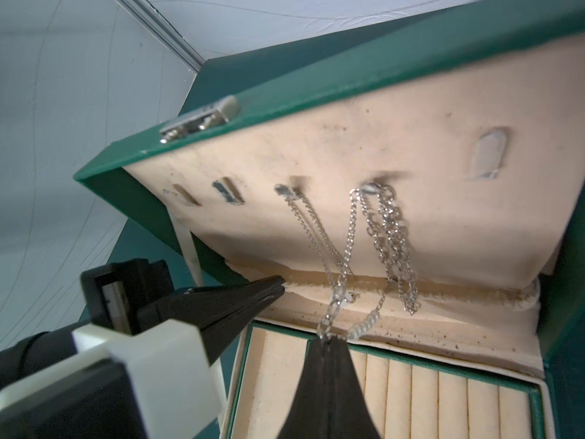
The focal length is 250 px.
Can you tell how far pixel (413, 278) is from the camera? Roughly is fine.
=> Approximately 14 cm.
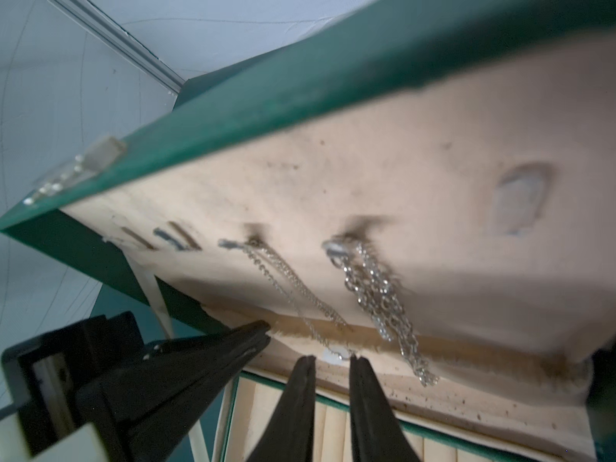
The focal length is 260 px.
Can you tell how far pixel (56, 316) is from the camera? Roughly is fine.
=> Approximately 54 cm.
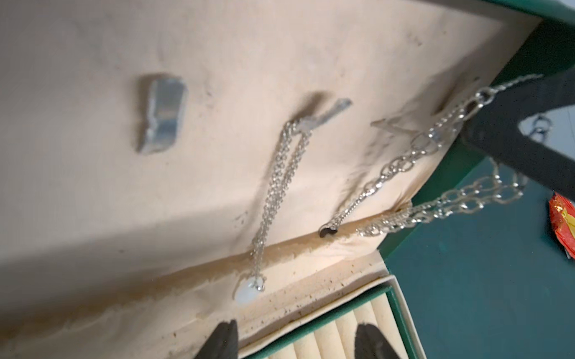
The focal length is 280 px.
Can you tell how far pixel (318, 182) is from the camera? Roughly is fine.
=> Approximately 12 cm.
